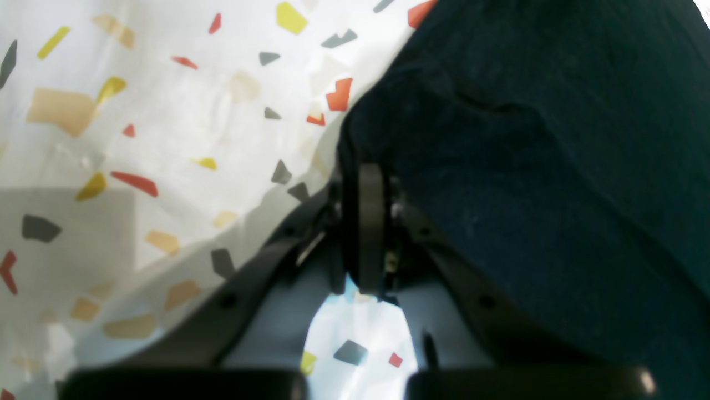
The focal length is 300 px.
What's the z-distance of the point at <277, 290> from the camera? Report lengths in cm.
~6.8 cm
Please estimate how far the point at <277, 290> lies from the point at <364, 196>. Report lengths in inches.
~1.7 in
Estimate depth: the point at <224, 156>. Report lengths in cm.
~10.0 cm
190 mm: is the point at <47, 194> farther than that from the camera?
No
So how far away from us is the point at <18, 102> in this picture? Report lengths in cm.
~8.4 cm
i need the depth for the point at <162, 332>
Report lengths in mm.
~92 mm
